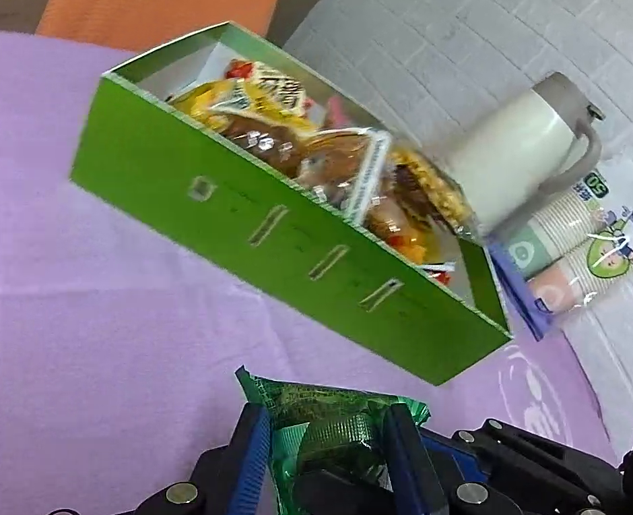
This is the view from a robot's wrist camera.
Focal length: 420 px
Input: what's the real distance the spot at <38, 187> to the spot at <148, 417>
(in meters) Digits only.
Output: 0.135
Input: what's the real distance the spot at <279, 441> to the spot at <594, 253>
(in meters) Digits only.
Output: 0.483
Input: what's the real distance the spot at <229, 226> to the spot at <165, 413>
(in meters) Digits only.
Output: 0.097
Input: Let me know the depth of the spot at <165, 413>. (in meters) Digits only.
Output: 0.155
